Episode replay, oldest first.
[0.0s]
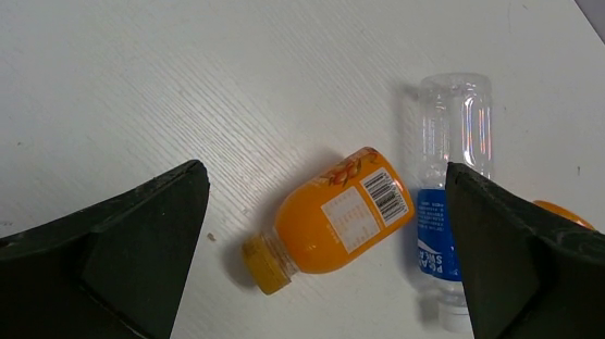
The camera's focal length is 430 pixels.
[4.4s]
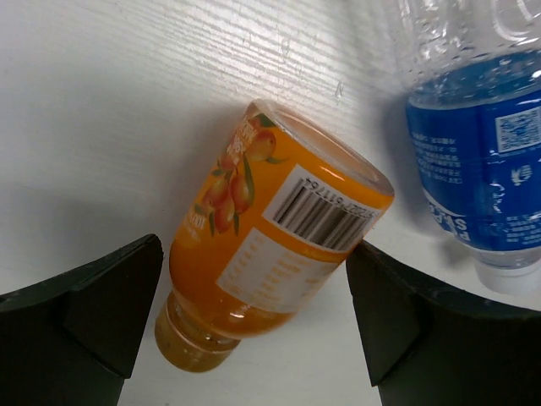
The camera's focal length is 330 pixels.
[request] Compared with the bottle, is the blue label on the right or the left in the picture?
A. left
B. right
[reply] B
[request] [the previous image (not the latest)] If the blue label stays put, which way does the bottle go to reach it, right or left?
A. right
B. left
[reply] A
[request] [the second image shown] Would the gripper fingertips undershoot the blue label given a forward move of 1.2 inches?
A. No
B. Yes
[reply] A
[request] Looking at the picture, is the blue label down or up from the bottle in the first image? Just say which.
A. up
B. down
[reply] B
